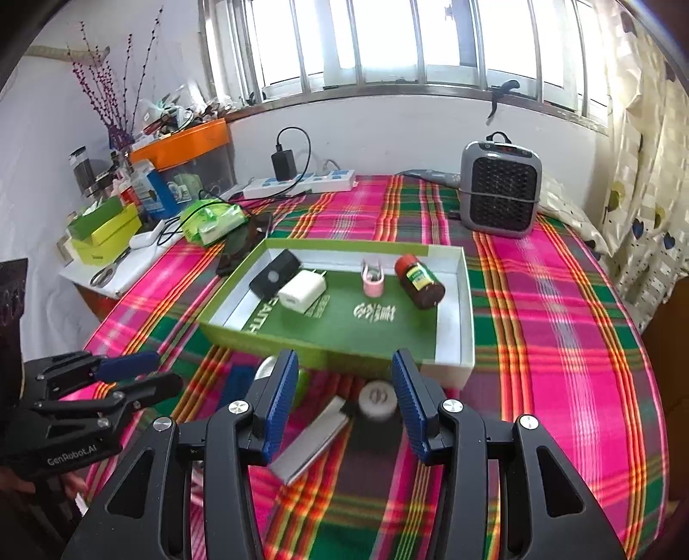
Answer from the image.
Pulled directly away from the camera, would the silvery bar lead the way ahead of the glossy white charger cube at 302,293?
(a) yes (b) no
b

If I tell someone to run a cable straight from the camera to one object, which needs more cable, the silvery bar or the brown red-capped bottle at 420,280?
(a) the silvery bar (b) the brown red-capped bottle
b

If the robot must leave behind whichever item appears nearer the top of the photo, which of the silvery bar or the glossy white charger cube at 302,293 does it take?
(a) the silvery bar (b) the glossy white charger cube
a

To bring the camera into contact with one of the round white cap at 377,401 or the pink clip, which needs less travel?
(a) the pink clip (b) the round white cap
b

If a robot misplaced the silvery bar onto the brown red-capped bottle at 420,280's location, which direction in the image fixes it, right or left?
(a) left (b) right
a

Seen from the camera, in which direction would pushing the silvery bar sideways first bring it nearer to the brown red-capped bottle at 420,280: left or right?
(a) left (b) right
b

